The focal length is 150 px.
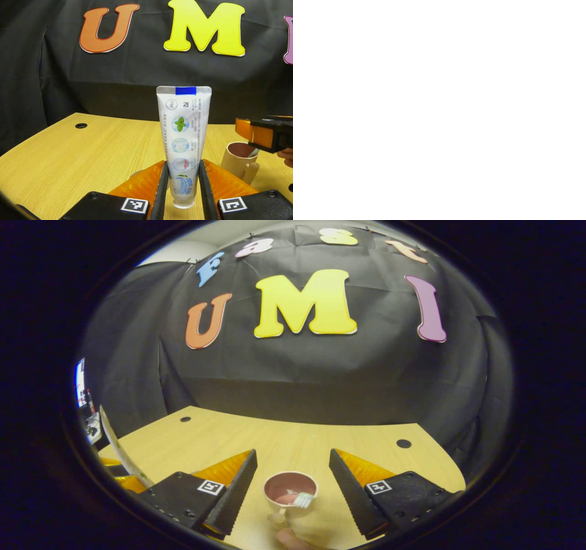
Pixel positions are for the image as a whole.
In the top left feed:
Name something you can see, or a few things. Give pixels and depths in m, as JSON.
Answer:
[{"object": "toothpaste", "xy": [184, 140], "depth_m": 0.106}, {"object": "cup", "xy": [240, 157], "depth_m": 0.207}]

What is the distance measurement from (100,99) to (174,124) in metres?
0.613

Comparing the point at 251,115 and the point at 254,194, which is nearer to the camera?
the point at 254,194

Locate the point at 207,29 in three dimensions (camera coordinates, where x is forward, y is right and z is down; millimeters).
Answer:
(477, 228, -379)

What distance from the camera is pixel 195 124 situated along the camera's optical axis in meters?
0.100

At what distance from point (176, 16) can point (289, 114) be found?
2.466 feet

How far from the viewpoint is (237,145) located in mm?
255

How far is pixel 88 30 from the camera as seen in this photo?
1.889ft

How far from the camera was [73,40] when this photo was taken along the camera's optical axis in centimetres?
59.0

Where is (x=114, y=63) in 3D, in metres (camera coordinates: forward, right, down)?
(0.596, -0.146, -0.218)

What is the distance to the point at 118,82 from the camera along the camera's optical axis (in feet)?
2.012

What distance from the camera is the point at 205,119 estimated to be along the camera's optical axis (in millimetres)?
99

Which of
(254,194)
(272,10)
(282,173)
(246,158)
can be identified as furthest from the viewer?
(272,10)

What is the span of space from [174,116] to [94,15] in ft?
2.487

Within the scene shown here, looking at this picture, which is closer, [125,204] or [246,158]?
[125,204]

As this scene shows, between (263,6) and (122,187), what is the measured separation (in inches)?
33.54

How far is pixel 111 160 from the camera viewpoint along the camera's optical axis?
0.381 meters

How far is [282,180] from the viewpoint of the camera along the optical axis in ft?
0.675
